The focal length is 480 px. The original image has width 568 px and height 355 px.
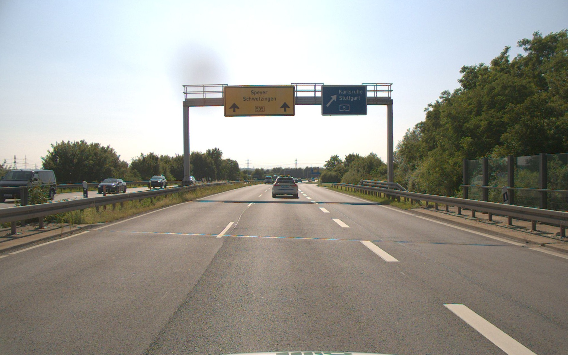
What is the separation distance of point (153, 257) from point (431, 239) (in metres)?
6.80

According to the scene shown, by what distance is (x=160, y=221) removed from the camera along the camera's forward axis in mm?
15975

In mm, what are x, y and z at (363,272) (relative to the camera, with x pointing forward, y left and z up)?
(7801, -1223, -1514)

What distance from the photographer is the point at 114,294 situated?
609cm

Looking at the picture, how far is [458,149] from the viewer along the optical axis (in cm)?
3699

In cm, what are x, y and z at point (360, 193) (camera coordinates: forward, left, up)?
(3808, -572, -146)

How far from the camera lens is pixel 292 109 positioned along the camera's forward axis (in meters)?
35.3

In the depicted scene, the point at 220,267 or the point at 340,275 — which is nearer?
the point at 340,275

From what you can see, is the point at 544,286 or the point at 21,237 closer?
the point at 544,286

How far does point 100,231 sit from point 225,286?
25.3 feet

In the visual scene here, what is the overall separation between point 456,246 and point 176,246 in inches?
243

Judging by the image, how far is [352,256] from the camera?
9.26 m

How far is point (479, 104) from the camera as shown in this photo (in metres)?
36.8

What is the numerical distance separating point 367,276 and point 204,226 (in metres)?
8.14

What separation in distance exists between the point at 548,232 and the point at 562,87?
610 inches

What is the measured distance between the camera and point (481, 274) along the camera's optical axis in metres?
7.65

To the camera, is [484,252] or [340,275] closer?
[340,275]

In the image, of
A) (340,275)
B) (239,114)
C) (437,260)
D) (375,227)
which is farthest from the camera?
(239,114)

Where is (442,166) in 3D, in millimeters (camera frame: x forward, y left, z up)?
(35220, -11326, 595)

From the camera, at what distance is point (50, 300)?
5.73m

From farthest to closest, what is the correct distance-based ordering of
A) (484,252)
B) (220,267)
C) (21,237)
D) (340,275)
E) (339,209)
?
(339,209) → (21,237) → (484,252) → (220,267) → (340,275)

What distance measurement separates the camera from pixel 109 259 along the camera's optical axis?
337 inches

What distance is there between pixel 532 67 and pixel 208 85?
87.5 ft
